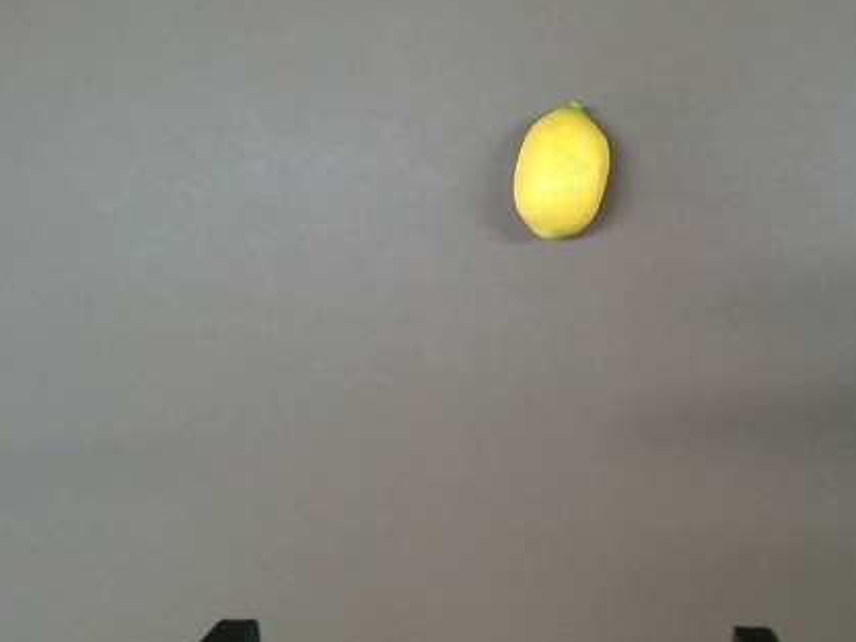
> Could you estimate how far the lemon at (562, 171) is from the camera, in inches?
20.4 in.
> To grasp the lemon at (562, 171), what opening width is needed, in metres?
0.061 m.
